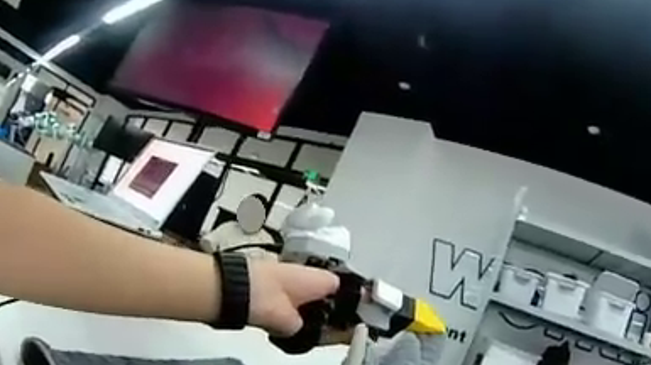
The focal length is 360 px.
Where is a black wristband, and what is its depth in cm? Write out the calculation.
Pixel: (234, 271)
Endpoints: (230, 329), (233, 255)
Span in pixels = sqrt((233 - 230)^2 + (329 - 255)^2) = 74 px
Actual span: about 6.2 cm
Distance from the camera = focal length * actual span / span in pixels = 360 * 6.2 / 74 = 30.2 cm
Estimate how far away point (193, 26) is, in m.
0.83
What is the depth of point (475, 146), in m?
3.04
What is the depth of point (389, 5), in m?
2.19
